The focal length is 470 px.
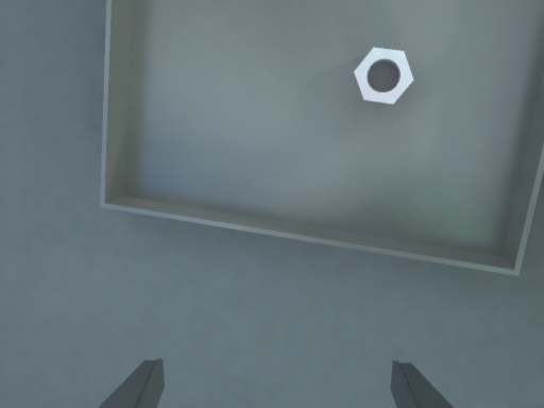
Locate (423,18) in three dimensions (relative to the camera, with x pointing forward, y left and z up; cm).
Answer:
(17.9, -5.8, 7.1)

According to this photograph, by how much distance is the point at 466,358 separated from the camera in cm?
20.3

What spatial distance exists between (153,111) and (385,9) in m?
0.11

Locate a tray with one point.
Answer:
(307, 133)

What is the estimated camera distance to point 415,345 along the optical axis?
8.14 inches

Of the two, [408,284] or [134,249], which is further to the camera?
[134,249]

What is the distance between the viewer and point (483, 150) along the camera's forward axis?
183mm

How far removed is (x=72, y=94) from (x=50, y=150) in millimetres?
30

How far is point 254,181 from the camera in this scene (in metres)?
0.20

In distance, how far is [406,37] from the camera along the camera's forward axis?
0.18m

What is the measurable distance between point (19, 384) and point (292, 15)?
0.24m

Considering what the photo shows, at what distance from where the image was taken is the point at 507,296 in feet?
0.64

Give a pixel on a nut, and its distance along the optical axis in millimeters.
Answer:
[389,58], 174 millimeters

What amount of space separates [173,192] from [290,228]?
0.189 ft

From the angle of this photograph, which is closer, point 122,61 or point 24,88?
point 122,61

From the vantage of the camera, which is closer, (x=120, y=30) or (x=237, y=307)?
(x=120, y=30)

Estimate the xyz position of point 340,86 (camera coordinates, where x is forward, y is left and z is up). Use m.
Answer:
(0.190, -0.028, 0.048)

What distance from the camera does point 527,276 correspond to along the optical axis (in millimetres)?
192

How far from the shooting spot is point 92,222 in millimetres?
228
